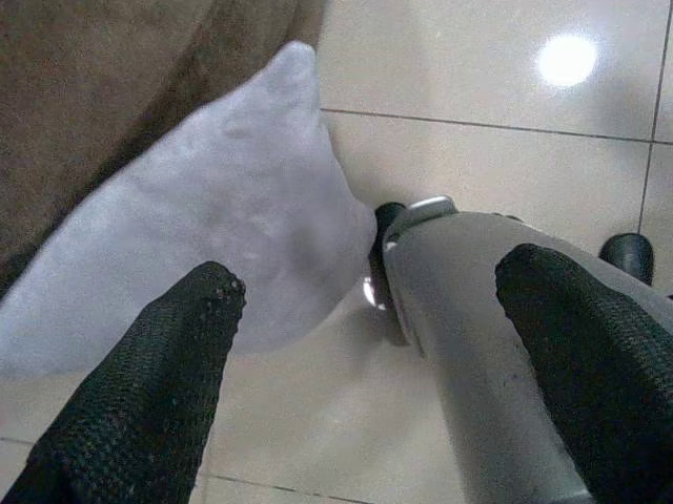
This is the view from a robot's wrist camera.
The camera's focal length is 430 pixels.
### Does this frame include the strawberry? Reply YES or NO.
NO

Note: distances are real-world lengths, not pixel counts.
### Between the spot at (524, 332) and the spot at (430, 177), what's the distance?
54.3 centimeters

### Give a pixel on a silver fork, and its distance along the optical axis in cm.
Can't see any silver fork

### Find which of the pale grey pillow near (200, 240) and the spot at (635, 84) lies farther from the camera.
The spot at (635, 84)

